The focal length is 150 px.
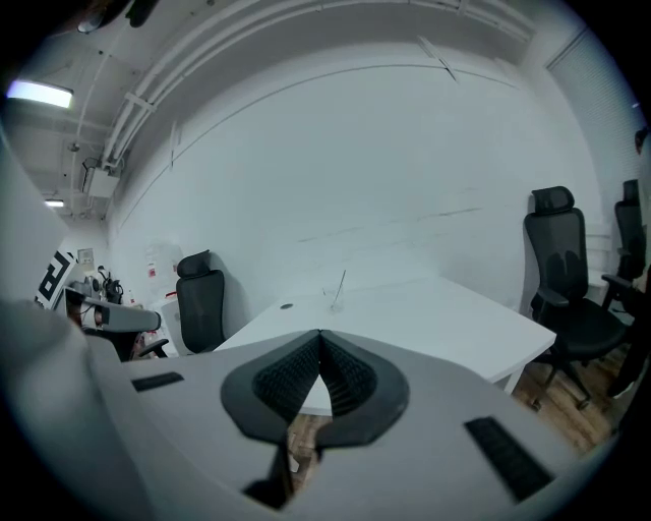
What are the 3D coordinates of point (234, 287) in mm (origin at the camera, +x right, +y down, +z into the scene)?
(-611, 207, 938)

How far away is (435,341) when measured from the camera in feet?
0.938

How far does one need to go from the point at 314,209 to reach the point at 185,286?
1.080 meters

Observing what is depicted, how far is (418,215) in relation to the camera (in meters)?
0.687

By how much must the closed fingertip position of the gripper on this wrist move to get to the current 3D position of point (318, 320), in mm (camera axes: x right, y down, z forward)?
(-16, 179, 432)

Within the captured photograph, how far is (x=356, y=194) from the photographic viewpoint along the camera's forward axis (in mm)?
737

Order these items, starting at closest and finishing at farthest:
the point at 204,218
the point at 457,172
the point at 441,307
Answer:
the point at 441,307 < the point at 457,172 < the point at 204,218

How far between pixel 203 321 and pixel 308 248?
2.786ft

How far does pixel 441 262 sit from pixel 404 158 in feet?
1.882

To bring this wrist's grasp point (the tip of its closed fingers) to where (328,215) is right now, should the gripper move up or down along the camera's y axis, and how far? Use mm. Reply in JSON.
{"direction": "up", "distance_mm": 267}

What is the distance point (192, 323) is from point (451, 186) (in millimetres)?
1809

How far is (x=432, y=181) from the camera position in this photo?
0.652 metres

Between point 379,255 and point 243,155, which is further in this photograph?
point 243,155

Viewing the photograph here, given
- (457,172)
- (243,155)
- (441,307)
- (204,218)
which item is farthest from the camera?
(204,218)

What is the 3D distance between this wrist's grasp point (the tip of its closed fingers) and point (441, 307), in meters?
0.503

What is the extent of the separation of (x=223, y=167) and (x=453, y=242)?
150.8 centimetres

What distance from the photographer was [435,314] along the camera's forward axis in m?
0.389

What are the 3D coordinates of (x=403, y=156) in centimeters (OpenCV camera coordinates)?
(40.7, -52.5, 66.8)

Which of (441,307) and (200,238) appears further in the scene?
(200,238)

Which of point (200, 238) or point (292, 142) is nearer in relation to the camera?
point (292, 142)

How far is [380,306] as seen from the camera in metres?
0.537

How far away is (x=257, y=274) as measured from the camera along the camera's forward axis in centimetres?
88.8

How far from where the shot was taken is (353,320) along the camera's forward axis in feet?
1.613

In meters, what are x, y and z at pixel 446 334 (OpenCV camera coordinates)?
(0.296, 0.190, 0.296)

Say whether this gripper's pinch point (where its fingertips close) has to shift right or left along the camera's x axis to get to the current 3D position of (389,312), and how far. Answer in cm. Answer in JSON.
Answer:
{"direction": "right", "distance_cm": 22.3}

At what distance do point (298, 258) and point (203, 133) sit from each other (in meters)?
1.408

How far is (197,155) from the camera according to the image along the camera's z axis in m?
0.926
